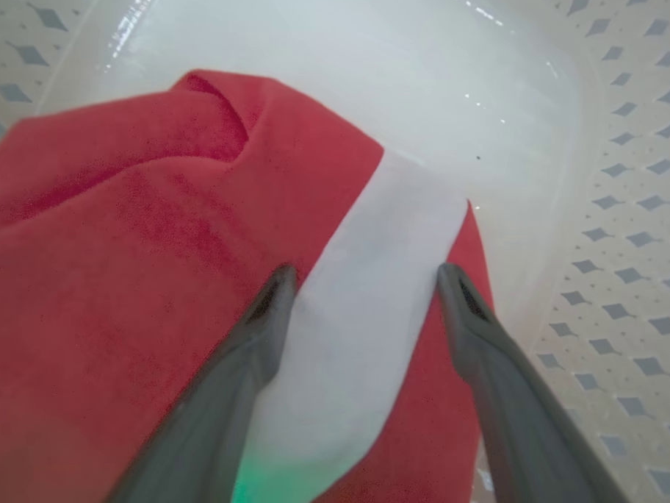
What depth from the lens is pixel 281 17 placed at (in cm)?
12.9

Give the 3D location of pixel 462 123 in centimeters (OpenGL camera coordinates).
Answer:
(4.9, 4.9, -13.4)

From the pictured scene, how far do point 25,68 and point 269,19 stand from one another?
0.08 m

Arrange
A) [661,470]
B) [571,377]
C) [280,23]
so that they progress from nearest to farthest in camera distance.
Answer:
[661,470], [571,377], [280,23]

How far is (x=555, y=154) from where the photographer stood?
121 mm

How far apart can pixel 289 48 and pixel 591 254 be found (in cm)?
12.4

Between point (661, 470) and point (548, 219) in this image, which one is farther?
point (548, 219)

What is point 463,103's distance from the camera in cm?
13.2

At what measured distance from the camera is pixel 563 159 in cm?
11.9

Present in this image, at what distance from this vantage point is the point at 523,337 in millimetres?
121

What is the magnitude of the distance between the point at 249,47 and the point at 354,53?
1.47 inches

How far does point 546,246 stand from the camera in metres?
0.12

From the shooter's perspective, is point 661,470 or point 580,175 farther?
point 580,175

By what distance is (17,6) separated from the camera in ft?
0.34

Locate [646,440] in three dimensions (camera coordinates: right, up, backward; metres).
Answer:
(0.074, -0.045, -0.074)

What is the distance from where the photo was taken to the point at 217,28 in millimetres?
129

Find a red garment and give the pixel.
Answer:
(114, 242)

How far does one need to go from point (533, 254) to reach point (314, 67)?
10.5 centimetres
